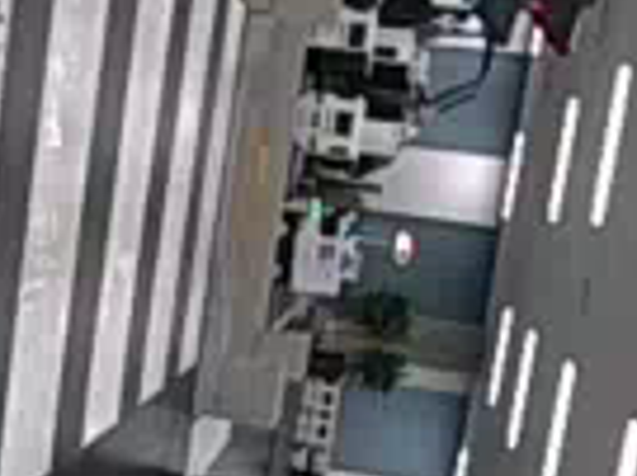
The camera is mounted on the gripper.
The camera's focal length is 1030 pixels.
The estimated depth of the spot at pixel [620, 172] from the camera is 836 cm.
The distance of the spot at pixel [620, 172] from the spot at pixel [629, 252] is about 104 cm.
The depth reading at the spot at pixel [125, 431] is 478 cm.
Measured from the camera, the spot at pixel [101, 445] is 441 cm away.
